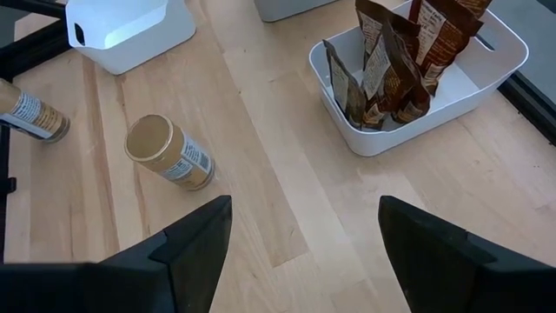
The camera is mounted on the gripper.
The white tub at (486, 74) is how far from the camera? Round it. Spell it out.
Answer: thirteen inches
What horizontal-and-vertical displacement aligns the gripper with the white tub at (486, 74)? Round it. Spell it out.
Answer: nine inches to the right, one inch up
